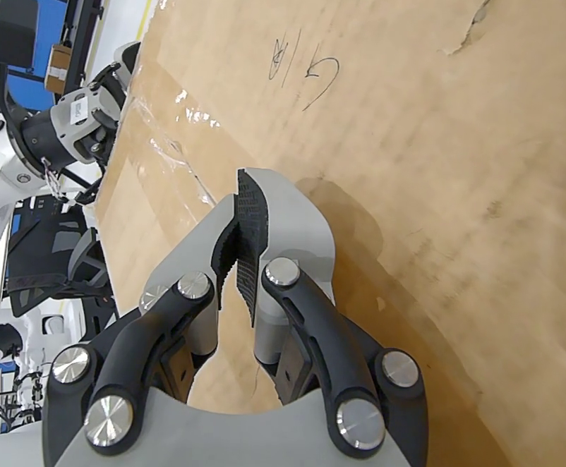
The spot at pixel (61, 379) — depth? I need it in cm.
about 6.9cm
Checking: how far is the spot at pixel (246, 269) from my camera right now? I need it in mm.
about 117mm
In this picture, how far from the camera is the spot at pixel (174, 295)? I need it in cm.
about 8.4cm
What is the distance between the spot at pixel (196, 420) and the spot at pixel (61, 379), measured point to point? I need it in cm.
about 3.0cm
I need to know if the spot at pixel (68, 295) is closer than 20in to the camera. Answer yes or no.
no
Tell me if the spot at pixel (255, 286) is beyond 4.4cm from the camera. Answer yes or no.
yes
